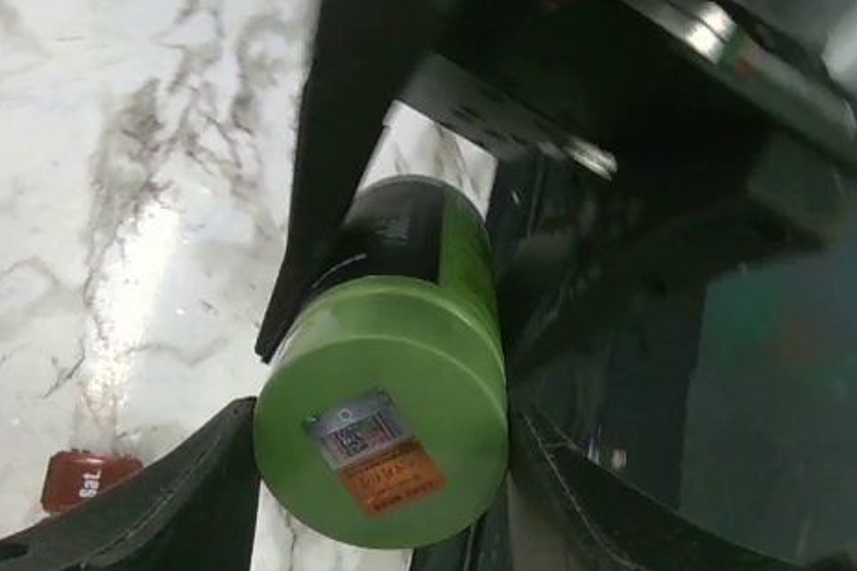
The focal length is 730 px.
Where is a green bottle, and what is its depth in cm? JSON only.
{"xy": [381, 411], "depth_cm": 13.2}
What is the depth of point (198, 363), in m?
0.372
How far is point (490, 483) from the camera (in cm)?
13.7
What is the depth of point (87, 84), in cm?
39.0
